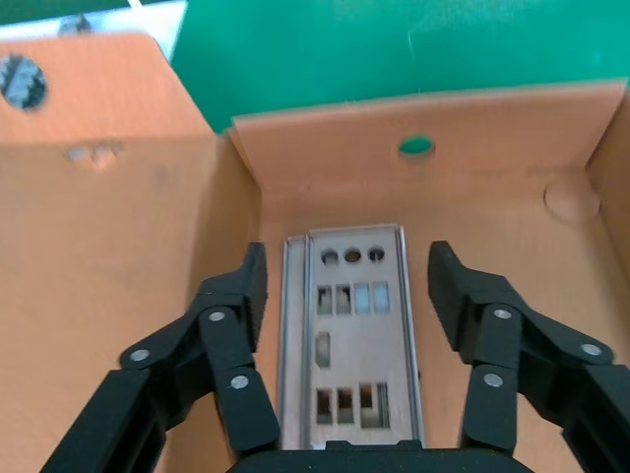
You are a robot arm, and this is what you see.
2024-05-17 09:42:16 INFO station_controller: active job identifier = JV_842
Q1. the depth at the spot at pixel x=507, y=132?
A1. 20 centimetres.

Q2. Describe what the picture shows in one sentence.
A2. A black two-fingered gripper is held over an open cardboard box containing a silver metal part with round and rectangular cutouts, with a green surface behind it.

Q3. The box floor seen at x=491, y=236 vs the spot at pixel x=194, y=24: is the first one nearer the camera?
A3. Yep.

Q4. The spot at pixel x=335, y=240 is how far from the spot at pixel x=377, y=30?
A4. It comes to 17 centimetres.

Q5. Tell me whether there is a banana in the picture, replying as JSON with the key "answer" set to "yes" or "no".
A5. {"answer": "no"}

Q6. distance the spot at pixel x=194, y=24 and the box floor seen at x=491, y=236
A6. Just about 28 centimetres.

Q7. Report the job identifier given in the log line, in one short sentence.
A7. The active job identifier is JV_842.

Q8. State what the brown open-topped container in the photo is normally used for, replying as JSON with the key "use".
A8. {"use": "holding, storing or shipping items"}

